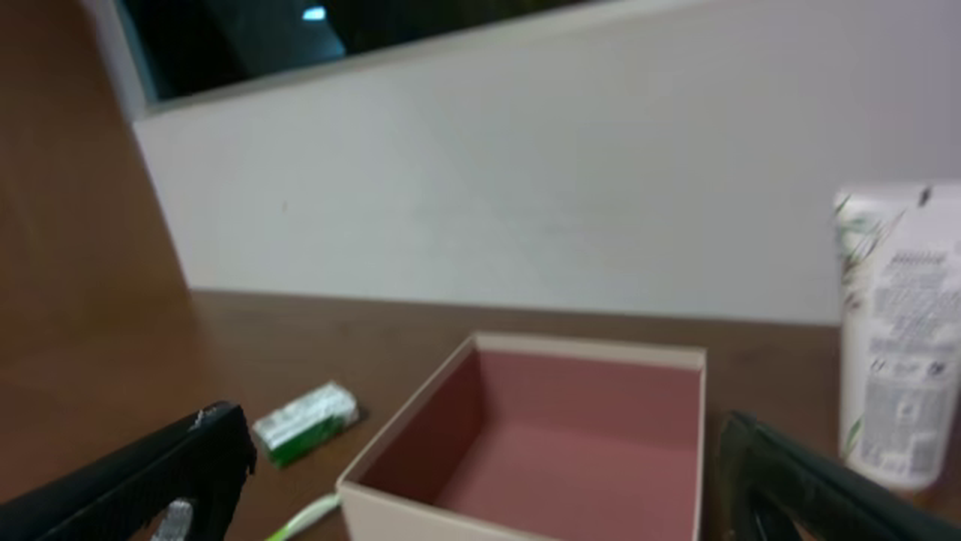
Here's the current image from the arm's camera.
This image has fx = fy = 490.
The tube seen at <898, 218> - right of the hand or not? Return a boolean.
True

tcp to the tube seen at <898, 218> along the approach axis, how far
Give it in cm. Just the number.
18.7

